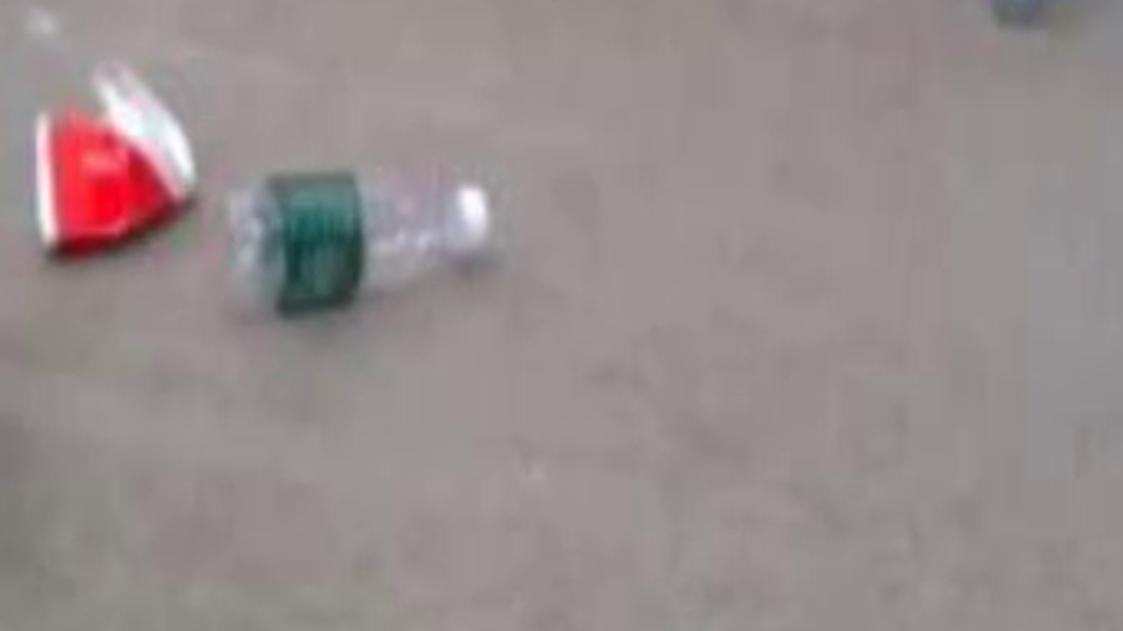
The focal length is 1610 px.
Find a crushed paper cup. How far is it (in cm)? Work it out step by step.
Position in the image: (113, 176)
Opposite edges: (39, 191), (178, 121)
Size in the image = √((178 - 39)² + (191 - 121)²) = 156 px
True size ≈ 9.6 cm
Depth = focal length × true size / size in the image = 1610 × 9.6 / 156 = 99.1 cm
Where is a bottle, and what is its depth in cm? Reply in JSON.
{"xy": [312, 236], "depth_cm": 93.9}
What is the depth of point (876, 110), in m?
1.229
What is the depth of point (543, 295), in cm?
98.5
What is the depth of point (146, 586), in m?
0.754
